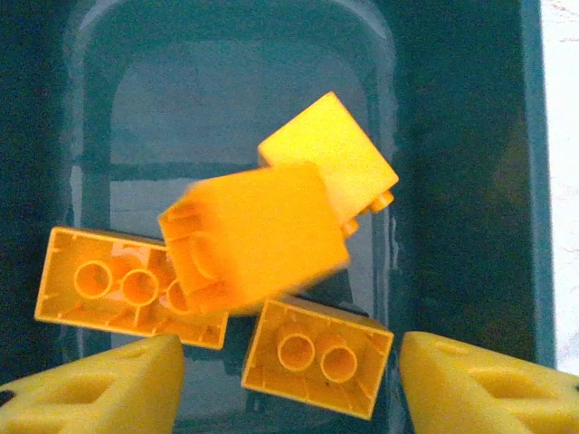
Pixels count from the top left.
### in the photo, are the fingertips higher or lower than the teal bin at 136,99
Lower

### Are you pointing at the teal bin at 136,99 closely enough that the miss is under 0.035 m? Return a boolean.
False

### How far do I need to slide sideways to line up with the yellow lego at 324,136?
0.011 m to the right

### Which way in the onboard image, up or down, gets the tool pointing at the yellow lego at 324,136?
Up

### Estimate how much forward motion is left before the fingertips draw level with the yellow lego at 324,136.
Approximately 0.050 m

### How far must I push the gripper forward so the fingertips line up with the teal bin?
Approximately 0.086 m

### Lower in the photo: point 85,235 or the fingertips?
The fingertips

